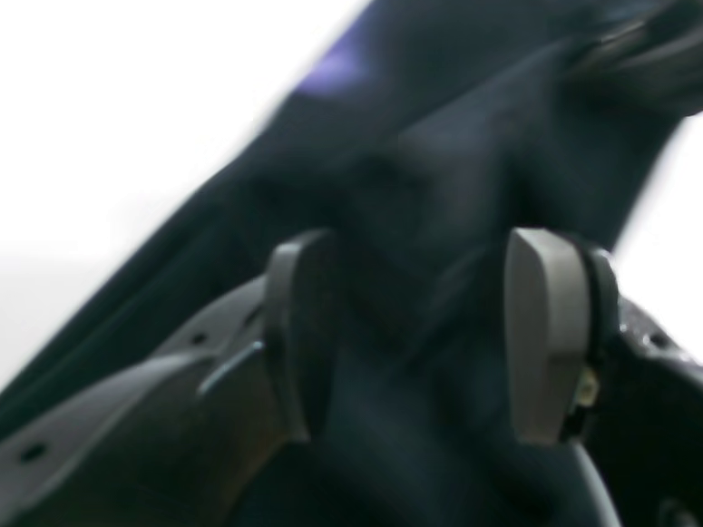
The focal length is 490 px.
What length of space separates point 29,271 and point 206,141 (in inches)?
3.20

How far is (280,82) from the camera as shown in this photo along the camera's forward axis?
225 millimetres

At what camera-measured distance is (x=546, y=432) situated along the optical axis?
0.087 meters

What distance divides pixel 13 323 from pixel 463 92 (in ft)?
0.632

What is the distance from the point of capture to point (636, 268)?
0.234 m

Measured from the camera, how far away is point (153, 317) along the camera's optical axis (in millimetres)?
177

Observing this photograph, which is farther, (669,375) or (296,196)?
(296,196)

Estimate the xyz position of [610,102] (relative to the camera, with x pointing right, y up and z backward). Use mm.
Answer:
(118, 74, -213)

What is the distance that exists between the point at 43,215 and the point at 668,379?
0.217 meters

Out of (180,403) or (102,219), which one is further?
(102,219)

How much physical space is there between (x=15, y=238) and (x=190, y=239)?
7.2cm

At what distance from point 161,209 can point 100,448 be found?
16.4 centimetres

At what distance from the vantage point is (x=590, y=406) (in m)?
0.082

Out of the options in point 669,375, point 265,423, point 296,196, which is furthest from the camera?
point 296,196

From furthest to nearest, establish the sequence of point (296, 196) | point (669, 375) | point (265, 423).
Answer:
point (296, 196), point (265, 423), point (669, 375)

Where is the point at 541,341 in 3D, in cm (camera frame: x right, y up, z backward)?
(3.4, -1.4, -8.4)

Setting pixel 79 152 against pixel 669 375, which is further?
pixel 79 152

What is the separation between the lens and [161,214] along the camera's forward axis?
213mm

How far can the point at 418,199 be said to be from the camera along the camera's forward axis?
18.8 centimetres

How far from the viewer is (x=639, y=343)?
0.073 meters

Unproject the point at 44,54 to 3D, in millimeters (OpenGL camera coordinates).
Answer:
(-115, 79, -215)

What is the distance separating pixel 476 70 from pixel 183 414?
0.186 m

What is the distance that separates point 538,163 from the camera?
20.5 cm
